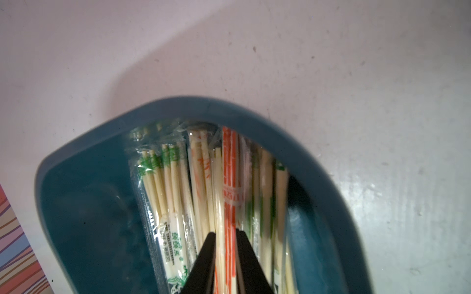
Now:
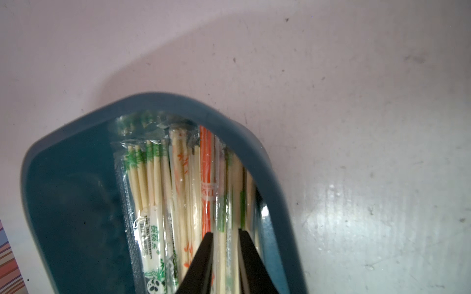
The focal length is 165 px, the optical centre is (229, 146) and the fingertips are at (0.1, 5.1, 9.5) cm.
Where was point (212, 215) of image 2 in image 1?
[237, 220]
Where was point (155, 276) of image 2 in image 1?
[179, 283]
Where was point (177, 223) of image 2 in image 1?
[199, 228]
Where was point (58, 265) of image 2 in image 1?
[81, 277]
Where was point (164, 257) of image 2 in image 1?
[188, 263]
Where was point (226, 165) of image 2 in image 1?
[253, 167]
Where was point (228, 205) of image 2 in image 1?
[255, 210]
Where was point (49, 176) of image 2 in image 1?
[63, 189]
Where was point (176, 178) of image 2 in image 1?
[197, 183]
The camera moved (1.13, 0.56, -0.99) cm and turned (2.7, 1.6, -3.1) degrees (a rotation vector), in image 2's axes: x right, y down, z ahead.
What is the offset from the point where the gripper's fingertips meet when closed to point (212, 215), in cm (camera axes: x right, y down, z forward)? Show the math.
Same point in image 1: (237, 220)
Lens distortion: small
Without the rotation = (237, 220) rotated by (-2.7, -1.6, 3.1) degrees = (228, 230)
Shift in x = 228 - 212 = 16 px
Pixels from centre = 228 - 229 = -1 px
Depth = (focal length · move right - pixels from centre · move ahead) / shift = (165 · 1.13 - (-1) · (-0.99)) / 16 = (186.45 - 0.99) / 16 = 185.46 / 16 = 11.6 cm
Right of the camera ≈ -1.2 cm
Down from the camera ≈ 4.5 cm
Offset = (right, down, depth) - fingertips = (-1.2, 4.5, 11.6) - (0.1, 5.1, 9.5) = (-1.3, -0.6, 2.1) cm
If I closed now, would that point be between the fingertips? no
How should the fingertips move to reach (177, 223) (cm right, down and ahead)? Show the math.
Same point in image 1: (199, 228)
Lens distortion: small
Without the rotation = (199, 228) rotated by (-2.7, -1.6, 3.1) degrees = (189, 237)
Shift in y = 237 - 223 = 14 px
Pixels from centre = 237 - 146 = 91 px
Depth = (focal length · move down - pixels from centre · move ahead) / shift = (165 · 0.56 - 91 · (-0.99)) / 14 = (92.4 - (-90.09)) / 14 = 182.49 / 14 = 13.0 cm
Right of the camera ≈ -4.1 cm
Down from the camera ≈ 5.6 cm
Offset = (right, down, depth) - fingertips = (-4.1, 5.6, 13.0) - (0.1, 5.1, 9.5) = (-4.2, 0.5, 3.5) cm
If I closed now, would that point be between the fingertips? no
